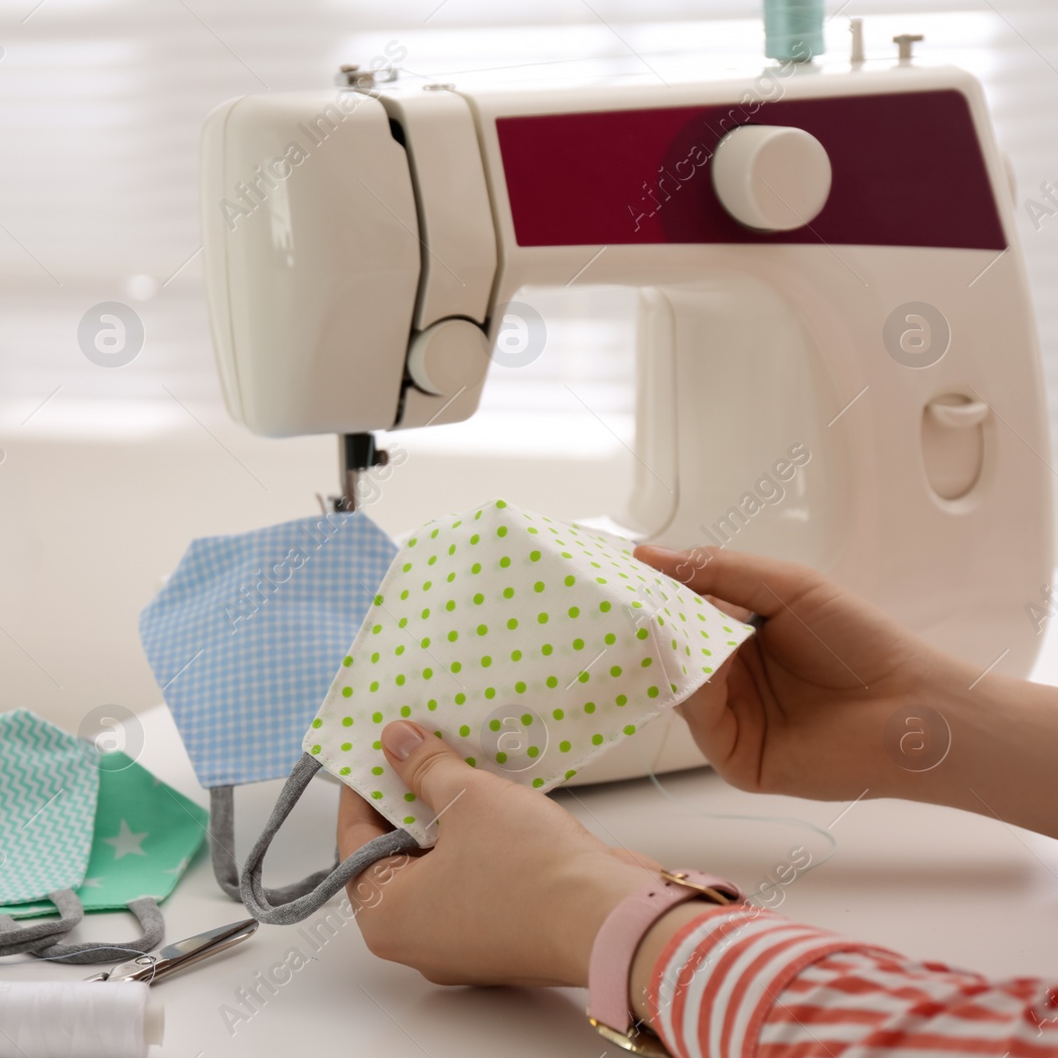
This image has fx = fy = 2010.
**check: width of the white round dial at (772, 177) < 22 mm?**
no

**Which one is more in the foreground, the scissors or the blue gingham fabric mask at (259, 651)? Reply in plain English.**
The scissors is nearer.

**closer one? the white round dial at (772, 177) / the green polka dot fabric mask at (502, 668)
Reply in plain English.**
The green polka dot fabric mask is closer.

